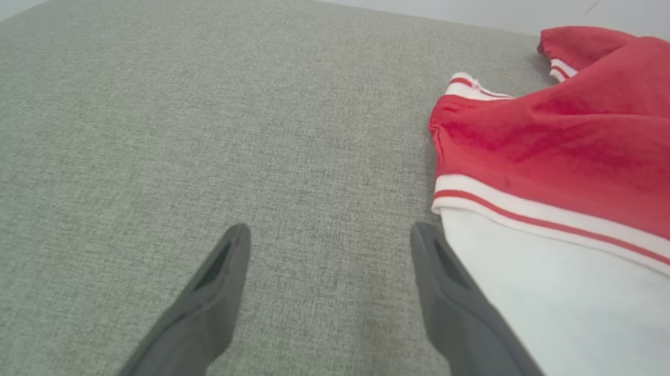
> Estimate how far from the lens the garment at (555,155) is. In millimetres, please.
The garment at (555,155) sits about 185 mm away.
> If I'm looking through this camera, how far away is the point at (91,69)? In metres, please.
0.244 m.
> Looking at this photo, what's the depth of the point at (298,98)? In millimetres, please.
Roughly 232 mm.
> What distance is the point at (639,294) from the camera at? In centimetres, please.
Its depth is about 14.5 cm.
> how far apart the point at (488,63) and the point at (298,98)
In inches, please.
My estimate is 5.9 in.
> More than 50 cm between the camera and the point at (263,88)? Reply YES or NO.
NO
